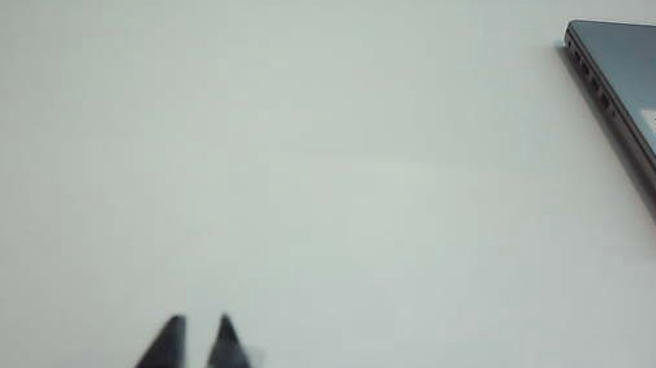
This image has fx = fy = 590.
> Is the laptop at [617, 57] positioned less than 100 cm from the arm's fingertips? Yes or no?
Yes.
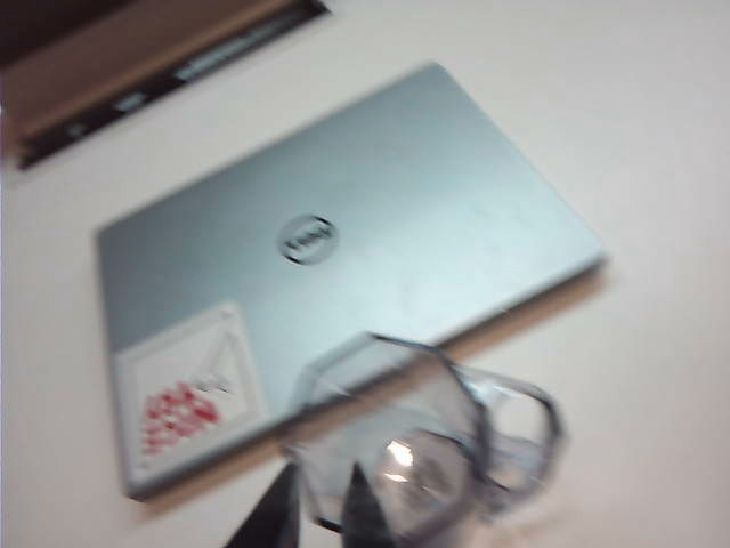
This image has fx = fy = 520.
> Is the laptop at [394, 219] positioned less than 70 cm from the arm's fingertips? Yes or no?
Yes.
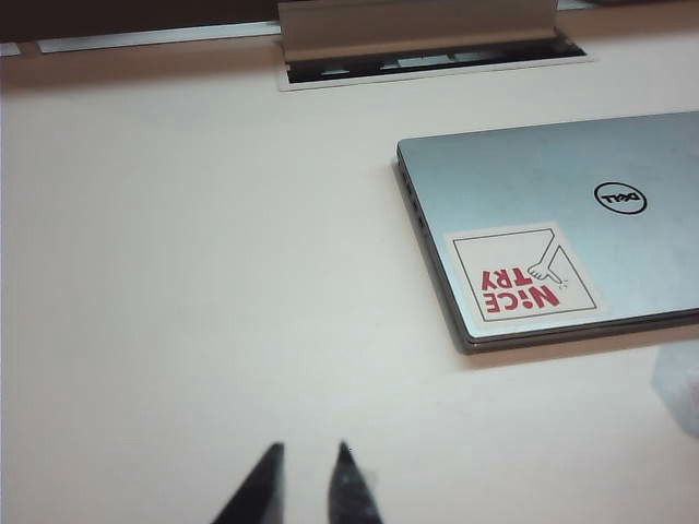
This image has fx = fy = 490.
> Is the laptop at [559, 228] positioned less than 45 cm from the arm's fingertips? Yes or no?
Yes.
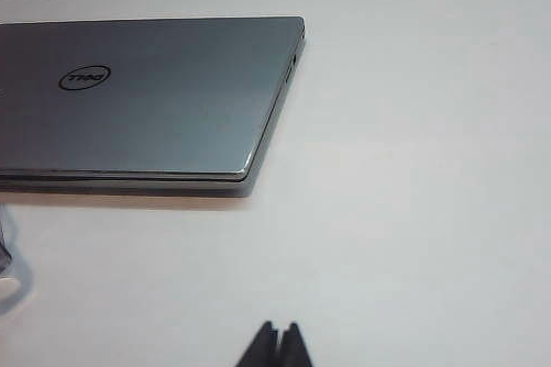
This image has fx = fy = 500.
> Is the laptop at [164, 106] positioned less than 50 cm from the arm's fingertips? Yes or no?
Yes.
